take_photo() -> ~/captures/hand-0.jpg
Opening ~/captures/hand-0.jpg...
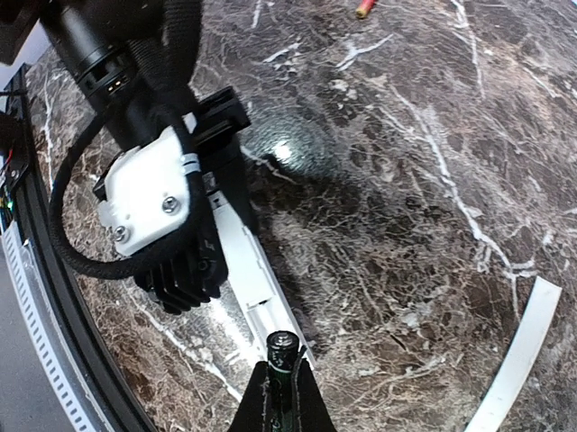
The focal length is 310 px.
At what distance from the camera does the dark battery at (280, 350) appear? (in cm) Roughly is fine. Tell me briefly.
Maybe 8 cm.

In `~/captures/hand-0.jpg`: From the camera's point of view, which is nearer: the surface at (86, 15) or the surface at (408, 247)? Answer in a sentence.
The surface at (86, 15) is the nearer one.

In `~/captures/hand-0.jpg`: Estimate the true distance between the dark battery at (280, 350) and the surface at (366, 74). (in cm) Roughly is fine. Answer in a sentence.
It's about 25 cm.

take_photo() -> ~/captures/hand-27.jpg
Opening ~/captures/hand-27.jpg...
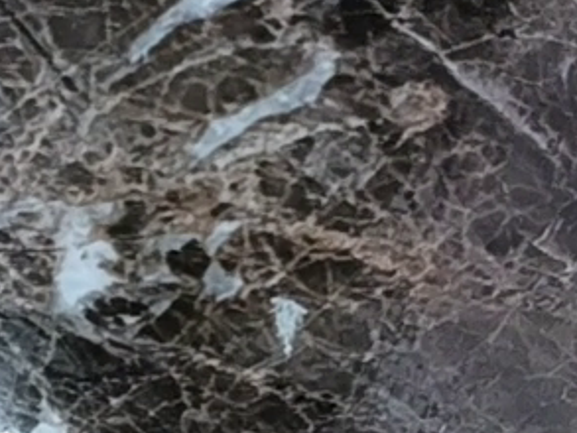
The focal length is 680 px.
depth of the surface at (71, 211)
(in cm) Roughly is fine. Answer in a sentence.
The camera is 9 cm from the surface at (71, 211).

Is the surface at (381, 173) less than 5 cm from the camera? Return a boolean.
False

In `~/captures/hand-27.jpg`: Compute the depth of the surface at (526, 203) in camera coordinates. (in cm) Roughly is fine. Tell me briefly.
10 cm.

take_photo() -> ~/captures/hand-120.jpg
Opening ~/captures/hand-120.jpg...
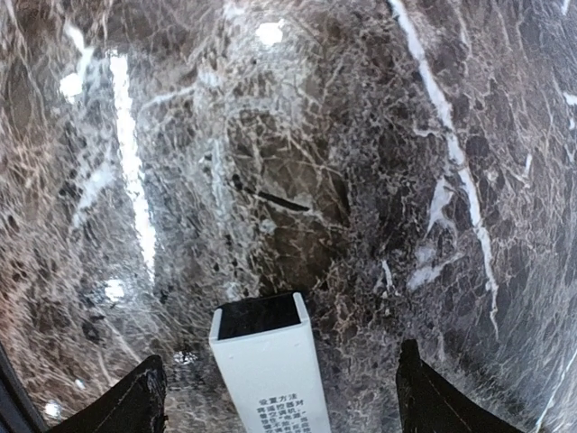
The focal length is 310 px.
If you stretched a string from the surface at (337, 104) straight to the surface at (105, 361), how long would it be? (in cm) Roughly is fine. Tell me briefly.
Around 13 cm, point to point.

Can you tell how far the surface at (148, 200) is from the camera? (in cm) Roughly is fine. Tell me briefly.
About 9 cm from the camera.

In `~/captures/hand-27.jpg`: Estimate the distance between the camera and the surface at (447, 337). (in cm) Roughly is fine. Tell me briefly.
Depth: 10 cm.

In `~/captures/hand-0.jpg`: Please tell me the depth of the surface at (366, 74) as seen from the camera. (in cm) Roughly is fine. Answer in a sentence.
That's 25 cm.

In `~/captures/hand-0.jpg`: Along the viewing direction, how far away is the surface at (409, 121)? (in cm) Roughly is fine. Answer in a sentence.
The camera is 23 cm from the surface at (409, 121).

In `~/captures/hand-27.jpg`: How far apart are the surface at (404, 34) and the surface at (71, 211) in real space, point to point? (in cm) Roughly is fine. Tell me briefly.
Straight line: 5 cm.

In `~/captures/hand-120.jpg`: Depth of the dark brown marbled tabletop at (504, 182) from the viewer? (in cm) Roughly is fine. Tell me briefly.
About 11 cm.

